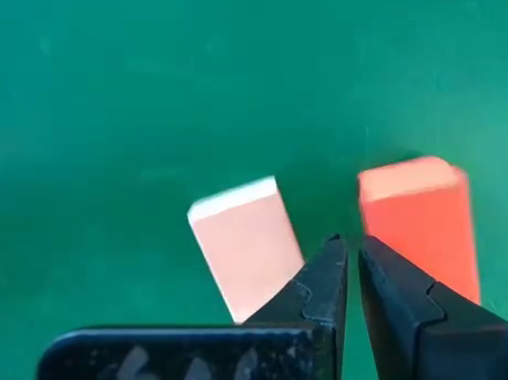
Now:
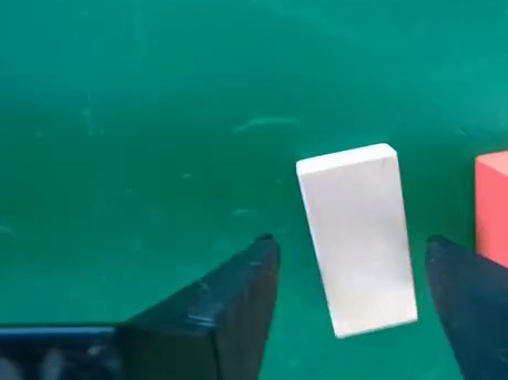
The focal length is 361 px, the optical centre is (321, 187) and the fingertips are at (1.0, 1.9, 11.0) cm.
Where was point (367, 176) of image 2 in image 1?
[250, 214]
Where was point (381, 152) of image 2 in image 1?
[262, 191]
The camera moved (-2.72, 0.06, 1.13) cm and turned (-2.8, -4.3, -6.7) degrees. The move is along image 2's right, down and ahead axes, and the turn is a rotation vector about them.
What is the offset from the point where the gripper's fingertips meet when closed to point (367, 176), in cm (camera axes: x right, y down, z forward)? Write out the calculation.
Same point in image 1: (250, 214)
Lens distortion: small
With the camera's turn undone = (250, 214) rotated by (2.8, 4.3, 6.7) degrees = (276, 189)
Shift in x = 276 - 367 = -91 px
Pixels from centre = 276 - 321 = -45 px
Depth = (focal length × move right - pixels from centre × move ahead) / shift = (361 × (-2.72) - (-45) × 1.13) / (-91) = (-981.92 - (-50.85)) / (-91) = -931.07 / (-91) = 10.2 cm
Right of the camera = (x - centre x) × depth / focal length = (367 - 321) × 10.2 / 361 = 1.3 cm
Down from the camera = (y - centre y) × depth / focal length = (176 - 187) × 10.2 / 361 = -0.3 cm
From the fingertips = (right, down, depth) - fingertips = (1.3, -0.3, 10.2) - (1.0, 1.9, 11.0) = (0.3, -2.2, -0.8) cm
Between the fingers? no
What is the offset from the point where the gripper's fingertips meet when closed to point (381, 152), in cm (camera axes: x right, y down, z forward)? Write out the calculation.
Same point in image 1: (262, 191)
Lens distortion: small
With the camera's turn undone = (262, 191) rotated by (2.8, 4.3, 6.7) degrees = (290, 168)
Shift in x = 290 - 381 = -91 px
Pixels from centre = 290 - 321 = -31 px
Depth = (focal length × move right - pixels from centre × move ahead) / shift = (361 × (-2.72) - (-31) × 1.13) / (-91) = (-981.92 - (-35.03)) / (-91) = -946.89 / (-91) = 10.4 cm
Right of the camera = (x - centre x) × depth / focal length = (381 - 321) × 10.4 / 361 = 1.7 cm
Down from the camera = (y - centre y) × depth / focal length = (152 - 187) × 10.4 / 361 = -1.0 cm
From the fingertips = (right, down, depth) - fingertips = (1.7, -1.0, 10.4) - (1.0, 1.9, 11.0) = (0.7, -2.9, -0.6) cm
Between the fingers? no
